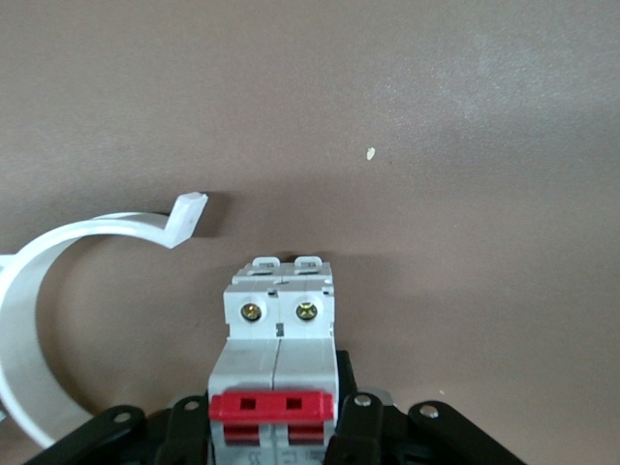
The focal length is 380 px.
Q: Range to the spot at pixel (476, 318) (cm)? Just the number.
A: 16.4
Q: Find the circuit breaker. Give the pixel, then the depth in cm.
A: (276, 363), 11.2 cm
